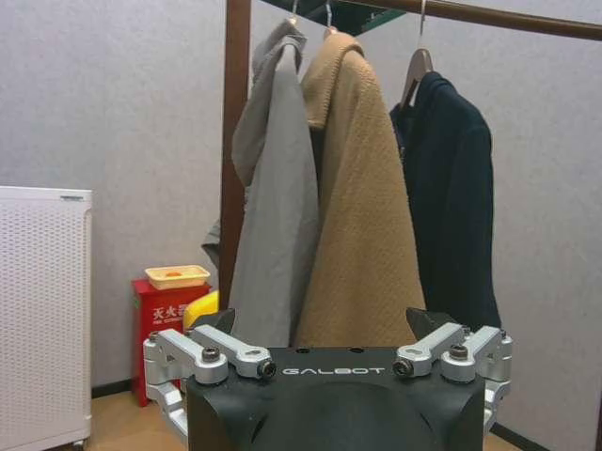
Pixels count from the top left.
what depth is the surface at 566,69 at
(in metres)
approximately 1.4 m
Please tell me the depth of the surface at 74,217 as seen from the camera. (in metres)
approximately 1.4 m
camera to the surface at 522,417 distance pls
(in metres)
approximately 1.6 m
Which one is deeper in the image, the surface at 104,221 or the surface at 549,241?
the surface at 104,221
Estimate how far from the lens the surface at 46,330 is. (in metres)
approximately 1.4 m
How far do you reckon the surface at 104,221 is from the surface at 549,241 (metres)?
approximately 2.0 m
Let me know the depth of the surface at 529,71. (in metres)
approximately 1.5 m
